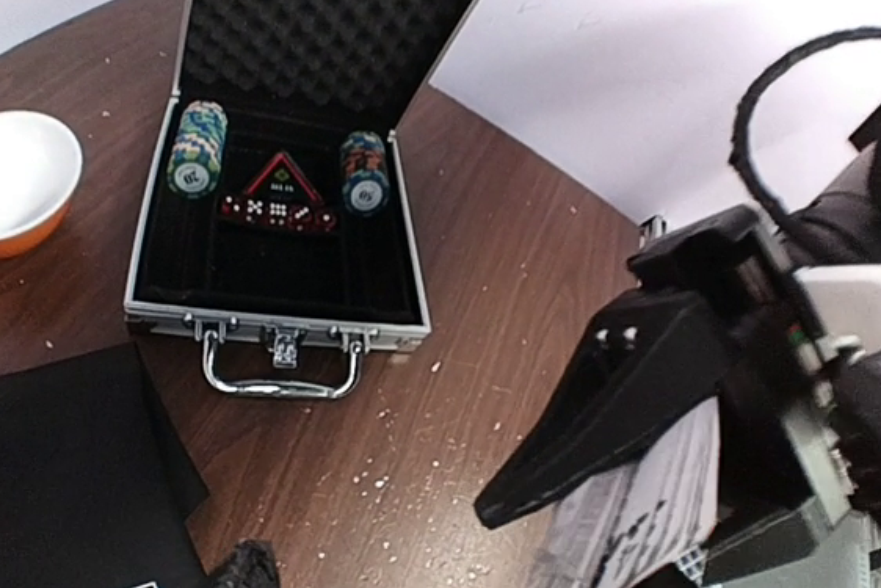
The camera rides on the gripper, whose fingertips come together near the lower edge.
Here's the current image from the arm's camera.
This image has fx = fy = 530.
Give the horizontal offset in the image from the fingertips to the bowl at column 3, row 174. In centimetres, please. Left by 31.3 centimeters.
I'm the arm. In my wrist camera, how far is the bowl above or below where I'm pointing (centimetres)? Up by 5.3 centimeters.
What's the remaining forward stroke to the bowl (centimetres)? 22.2 centimeters.
